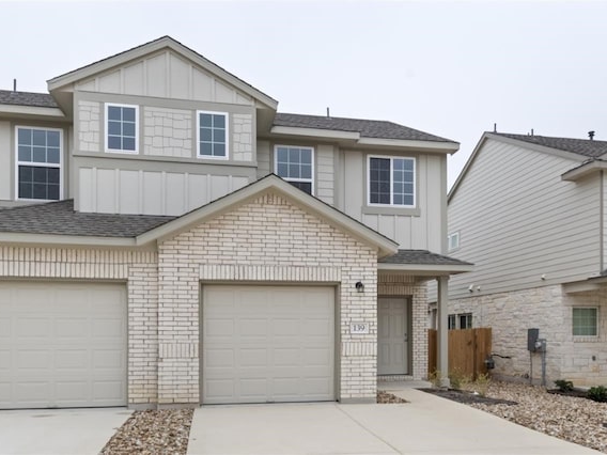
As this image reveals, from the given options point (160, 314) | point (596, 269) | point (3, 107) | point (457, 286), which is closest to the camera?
point (160, 314)

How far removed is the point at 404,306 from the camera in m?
14.6

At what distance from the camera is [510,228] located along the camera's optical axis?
58.2 ft

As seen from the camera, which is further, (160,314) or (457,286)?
(457,286)

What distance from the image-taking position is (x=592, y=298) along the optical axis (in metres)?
14.8

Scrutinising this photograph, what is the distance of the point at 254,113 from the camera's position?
12.2 metres

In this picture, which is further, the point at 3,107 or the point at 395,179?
the point at 395,179

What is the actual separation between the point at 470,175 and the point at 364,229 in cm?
1134

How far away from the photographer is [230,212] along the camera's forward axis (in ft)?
33.5

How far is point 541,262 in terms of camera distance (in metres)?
16.1

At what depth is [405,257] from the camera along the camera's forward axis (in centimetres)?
1332

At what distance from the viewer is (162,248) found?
9907mm

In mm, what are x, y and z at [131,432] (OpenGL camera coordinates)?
(-2502, -2985, -8087)

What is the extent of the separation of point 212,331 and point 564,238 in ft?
33.7

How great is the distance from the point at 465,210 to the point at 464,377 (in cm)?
808

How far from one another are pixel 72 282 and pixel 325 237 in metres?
4.72

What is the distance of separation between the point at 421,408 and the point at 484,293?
31.9ft

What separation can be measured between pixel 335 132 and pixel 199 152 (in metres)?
3.41

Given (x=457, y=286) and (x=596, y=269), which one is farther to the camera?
(x=457, y=286)

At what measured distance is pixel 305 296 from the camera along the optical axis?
10711 mm

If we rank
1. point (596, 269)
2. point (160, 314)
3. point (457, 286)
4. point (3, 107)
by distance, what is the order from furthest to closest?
point (457, 286) → point (596, 269) → point (3, 107) → point (160, 314)

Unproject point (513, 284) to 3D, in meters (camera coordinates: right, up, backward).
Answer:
(6.54, -1.78, -17.35)

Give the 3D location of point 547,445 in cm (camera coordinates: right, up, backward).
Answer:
(334, -299, -762)
